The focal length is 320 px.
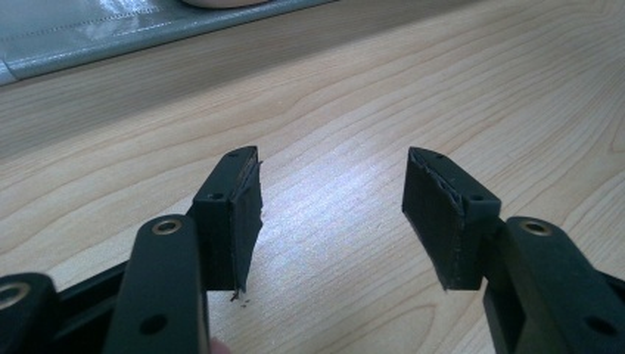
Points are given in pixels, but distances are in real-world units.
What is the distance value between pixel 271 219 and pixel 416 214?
2.70 inches

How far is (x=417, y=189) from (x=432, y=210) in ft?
0.034

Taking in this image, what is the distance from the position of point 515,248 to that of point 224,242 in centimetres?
6.4

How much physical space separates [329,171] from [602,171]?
17.8 cm

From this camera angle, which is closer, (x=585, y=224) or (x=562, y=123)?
(x=585, y=224)

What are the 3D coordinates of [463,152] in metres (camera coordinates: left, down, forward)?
(-0.090, -0.014, 0.188)

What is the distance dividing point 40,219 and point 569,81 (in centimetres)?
34.2

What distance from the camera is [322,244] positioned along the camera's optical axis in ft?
0.474

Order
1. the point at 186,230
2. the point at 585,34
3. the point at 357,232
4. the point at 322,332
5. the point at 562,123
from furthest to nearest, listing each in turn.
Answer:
the point at 585,34, the point at 562,123, the point at 357,232, the point at 322,332, the point at 186,230

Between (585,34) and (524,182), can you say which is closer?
(524,182)

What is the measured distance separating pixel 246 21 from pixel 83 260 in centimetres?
16.6

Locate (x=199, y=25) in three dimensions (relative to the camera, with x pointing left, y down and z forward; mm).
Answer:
(68, -92, 194)

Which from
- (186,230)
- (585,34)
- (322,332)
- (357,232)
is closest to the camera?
(186,230)

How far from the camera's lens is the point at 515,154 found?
0.194m

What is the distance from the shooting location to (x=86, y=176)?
0.141 meters

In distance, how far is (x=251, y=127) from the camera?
0.557 feet

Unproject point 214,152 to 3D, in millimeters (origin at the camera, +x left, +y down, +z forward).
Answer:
(48, -12, 158)

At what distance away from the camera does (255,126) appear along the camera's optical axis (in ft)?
0.560

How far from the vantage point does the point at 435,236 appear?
89 mm

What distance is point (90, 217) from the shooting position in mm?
132

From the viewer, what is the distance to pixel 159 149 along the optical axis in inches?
6.05

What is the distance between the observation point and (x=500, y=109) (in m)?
0.213

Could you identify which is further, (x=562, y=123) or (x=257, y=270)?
(x=562, y=123)
